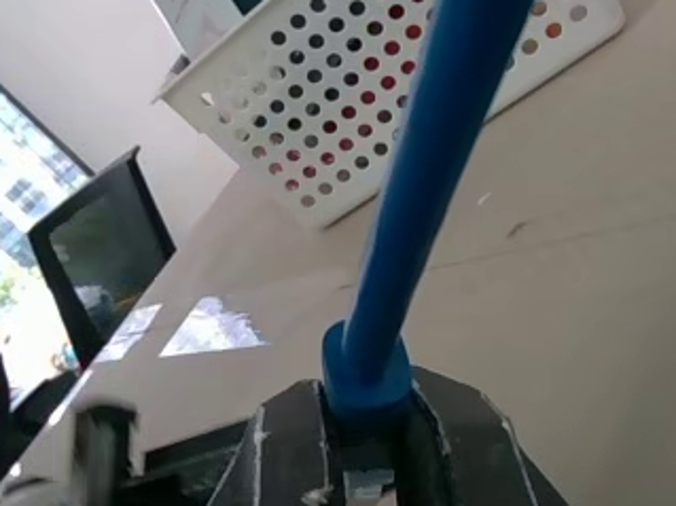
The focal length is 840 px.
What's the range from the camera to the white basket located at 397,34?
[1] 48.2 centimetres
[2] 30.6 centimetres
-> 1
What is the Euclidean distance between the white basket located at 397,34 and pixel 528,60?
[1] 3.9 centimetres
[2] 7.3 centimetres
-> 2
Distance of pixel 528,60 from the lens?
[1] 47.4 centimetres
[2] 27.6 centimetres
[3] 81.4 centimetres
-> 1
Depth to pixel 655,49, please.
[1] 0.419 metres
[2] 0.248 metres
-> 1
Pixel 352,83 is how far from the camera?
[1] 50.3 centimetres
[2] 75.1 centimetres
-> 1
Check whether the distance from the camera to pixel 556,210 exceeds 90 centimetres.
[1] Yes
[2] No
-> 2
